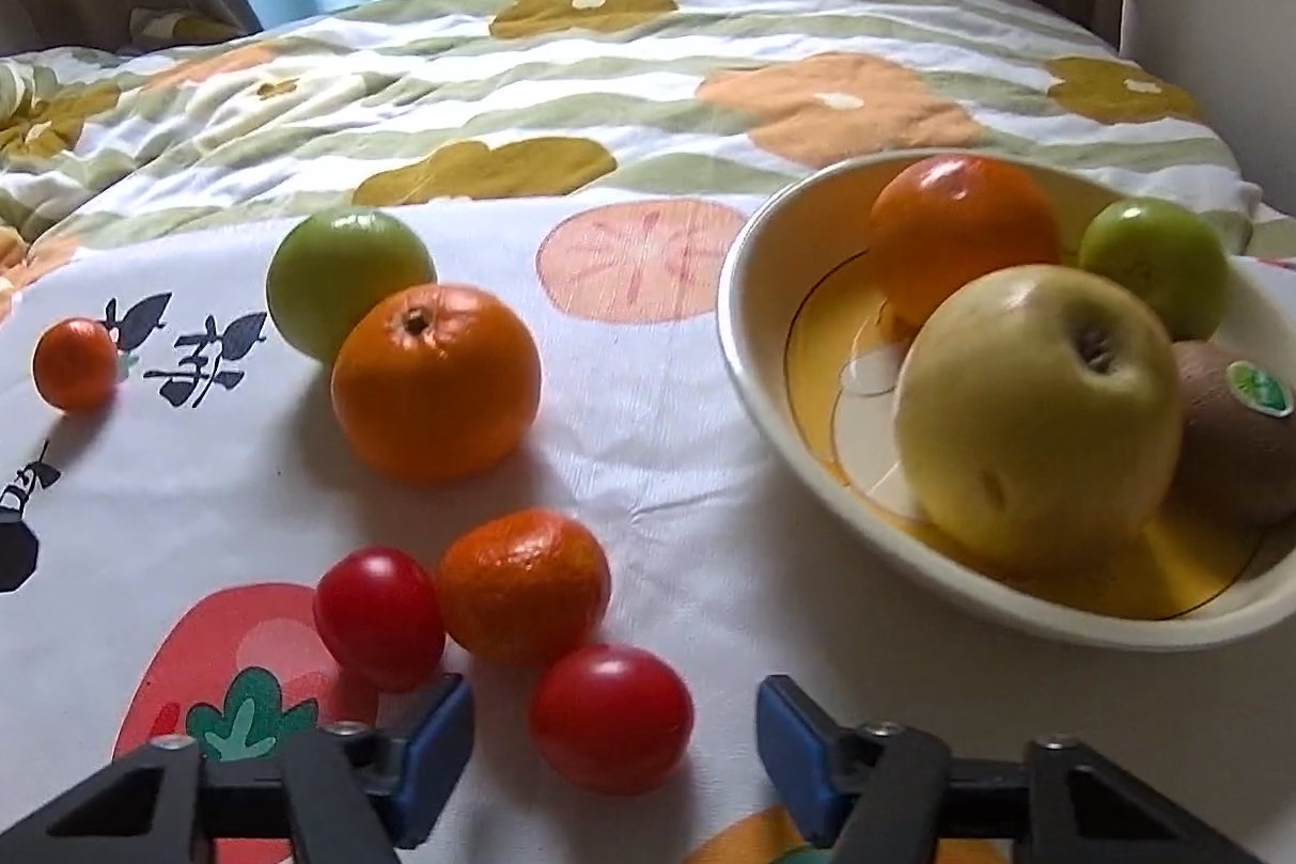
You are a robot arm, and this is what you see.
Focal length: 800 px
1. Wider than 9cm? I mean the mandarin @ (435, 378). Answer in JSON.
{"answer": false}
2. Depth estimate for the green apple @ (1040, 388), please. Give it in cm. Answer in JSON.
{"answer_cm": 14.3}
